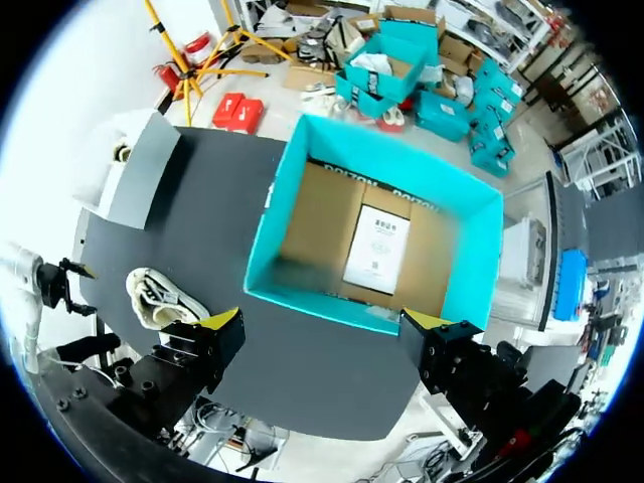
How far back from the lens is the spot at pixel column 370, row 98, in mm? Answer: 1007
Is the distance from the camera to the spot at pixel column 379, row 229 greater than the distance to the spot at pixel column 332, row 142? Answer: yes
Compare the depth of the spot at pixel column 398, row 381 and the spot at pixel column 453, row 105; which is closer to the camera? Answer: spot at pixel column 398, row 381
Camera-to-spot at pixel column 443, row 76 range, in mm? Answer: 1037
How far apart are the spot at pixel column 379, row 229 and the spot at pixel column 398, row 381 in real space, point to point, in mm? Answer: 366
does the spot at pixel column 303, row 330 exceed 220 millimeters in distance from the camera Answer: yes
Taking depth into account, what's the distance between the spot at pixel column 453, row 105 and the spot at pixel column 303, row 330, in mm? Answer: 1712
